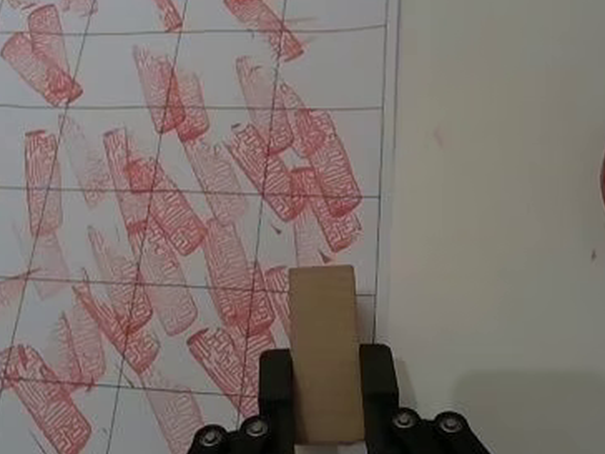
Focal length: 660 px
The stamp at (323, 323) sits 165mm from the camera.
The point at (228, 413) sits 201mm from the camera.
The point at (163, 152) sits 232mm from the camera.
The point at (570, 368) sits 191mm from the camera.
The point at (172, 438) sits 201mm from the camera.
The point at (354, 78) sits 232mm from the camera.
